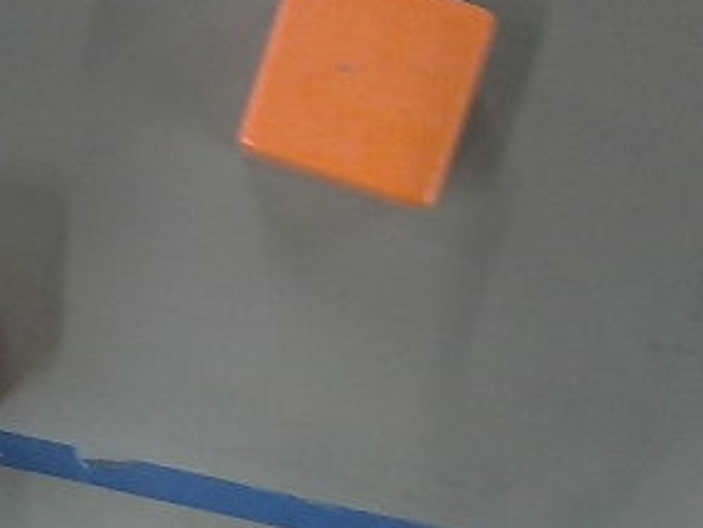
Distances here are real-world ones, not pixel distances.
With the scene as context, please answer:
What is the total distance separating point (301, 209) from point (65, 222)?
0.07m

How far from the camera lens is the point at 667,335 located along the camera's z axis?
1.102 feet

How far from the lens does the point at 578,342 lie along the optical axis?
1.094 feet

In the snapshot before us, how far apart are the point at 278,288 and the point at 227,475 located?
0.182 feet

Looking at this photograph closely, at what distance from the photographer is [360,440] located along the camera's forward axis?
12.92 inches

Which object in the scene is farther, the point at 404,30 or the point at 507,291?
the point at 507,291

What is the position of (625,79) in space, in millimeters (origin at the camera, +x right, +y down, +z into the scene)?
(75, -51, 331)

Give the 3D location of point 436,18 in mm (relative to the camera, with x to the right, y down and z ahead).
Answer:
(20, -58, 278)

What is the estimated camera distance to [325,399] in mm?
327

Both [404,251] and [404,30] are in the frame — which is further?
[404,251]

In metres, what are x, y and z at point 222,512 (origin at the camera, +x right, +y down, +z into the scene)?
(-0.037, 0.071, 0.325)

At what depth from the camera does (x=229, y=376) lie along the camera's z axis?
0.32 m

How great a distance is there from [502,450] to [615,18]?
0.410 feet

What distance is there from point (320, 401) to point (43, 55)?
12.6 cm

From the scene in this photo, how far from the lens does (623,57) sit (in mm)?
331

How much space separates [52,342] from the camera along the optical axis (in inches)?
12.55

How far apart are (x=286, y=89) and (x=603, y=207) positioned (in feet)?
0.35

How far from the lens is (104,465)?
321 millimetres

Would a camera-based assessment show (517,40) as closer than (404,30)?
No

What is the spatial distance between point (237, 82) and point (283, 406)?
0.09 metres

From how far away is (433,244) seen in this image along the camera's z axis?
1.077ft
